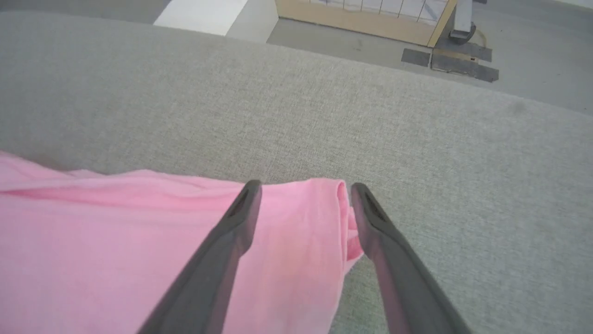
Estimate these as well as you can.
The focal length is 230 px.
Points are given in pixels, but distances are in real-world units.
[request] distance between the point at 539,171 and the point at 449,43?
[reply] 52.2 cm
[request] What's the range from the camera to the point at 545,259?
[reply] 12.8 cm
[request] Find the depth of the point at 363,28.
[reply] 55.9 cm
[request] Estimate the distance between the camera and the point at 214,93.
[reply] 19.9 cm
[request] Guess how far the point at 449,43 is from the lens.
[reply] 53.0 cm
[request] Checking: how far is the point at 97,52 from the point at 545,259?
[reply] 43.0 cm
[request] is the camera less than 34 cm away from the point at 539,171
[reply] yes
